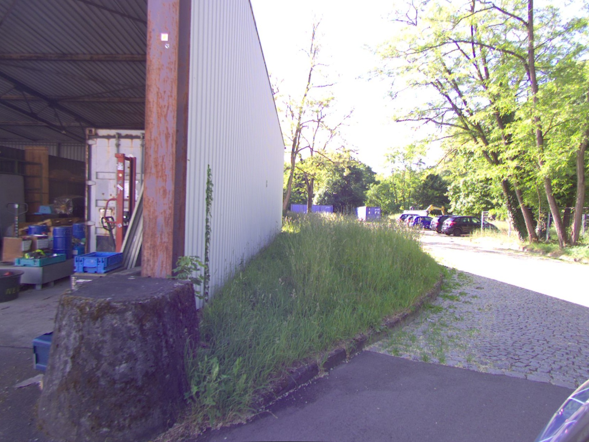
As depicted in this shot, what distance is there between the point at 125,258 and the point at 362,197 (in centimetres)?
7629

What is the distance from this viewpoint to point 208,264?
4.84m

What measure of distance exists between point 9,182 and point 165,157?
1007cm

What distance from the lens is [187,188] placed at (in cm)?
383

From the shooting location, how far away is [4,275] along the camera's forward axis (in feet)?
16.8

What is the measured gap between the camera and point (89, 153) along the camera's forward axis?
647cm

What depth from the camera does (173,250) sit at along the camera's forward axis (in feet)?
12.3

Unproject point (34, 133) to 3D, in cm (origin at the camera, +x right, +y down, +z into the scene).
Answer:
(-1237, -399, 1706)

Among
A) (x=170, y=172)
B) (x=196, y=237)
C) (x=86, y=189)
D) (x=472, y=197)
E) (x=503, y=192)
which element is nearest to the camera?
(x=170, y=172)

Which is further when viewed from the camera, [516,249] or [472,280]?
[516,249]

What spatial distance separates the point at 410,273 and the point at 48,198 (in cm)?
1275

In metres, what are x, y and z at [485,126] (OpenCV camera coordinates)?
(11.02, -5.28, 21.33)

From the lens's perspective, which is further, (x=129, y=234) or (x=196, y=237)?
(x=196, y=237)

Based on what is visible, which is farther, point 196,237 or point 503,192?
point 503,192

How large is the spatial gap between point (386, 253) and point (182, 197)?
194 inches

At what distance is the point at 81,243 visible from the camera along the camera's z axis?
21.5 feet

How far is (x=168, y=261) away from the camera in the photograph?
363cm

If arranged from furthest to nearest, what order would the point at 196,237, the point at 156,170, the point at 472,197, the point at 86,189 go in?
the point at 472,197 → the point at 86,189 → the point at 196,237 → the point at 156,170

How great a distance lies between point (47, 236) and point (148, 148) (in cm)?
419

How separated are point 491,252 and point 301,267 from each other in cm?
1316

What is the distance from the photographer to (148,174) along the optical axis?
341cm

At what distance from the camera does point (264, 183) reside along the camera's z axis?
10291 millimetres

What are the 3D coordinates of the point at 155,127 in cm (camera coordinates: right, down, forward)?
(-131, -85, 339)
